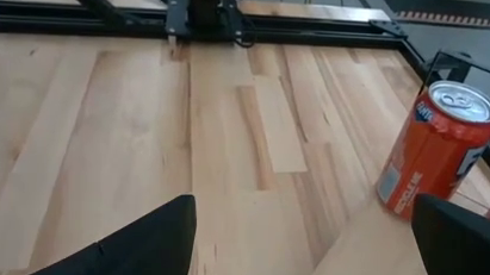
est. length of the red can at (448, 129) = 128mm
